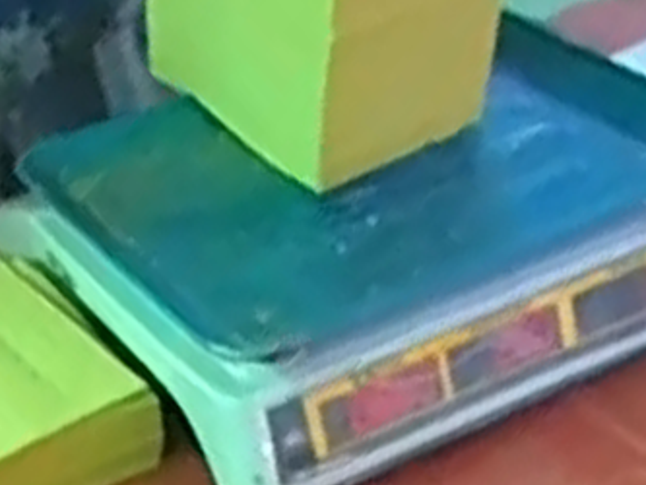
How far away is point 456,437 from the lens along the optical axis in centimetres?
76.6

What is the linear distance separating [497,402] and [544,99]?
0.18m

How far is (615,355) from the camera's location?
79.1 centimetres

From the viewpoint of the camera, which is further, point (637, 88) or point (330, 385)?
point (637, 88)

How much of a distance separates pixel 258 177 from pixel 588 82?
0.622ft

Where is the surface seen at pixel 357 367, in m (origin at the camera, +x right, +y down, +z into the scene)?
(0.016, 0.058, 0.705)

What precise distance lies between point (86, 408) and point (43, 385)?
0.03m

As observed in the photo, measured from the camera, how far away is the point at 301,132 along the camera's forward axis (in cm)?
77.9

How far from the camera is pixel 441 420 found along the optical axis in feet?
2.41

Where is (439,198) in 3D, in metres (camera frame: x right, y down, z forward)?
(0.058, -0.022, 0.776)

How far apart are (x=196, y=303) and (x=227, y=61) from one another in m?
0.15

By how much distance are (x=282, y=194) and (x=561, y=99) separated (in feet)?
0.54

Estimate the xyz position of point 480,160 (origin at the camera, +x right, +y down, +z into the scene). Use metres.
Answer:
(0.081, -0.042, 0.807)

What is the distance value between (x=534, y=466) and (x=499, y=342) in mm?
65

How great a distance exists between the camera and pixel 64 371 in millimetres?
746

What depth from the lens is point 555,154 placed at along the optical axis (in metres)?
0.78

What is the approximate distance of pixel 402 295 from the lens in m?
0.72

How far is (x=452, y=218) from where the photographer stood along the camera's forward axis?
2.497 feet

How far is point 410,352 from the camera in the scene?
2.343 feet

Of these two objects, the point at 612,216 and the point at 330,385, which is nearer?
the point at 330,385
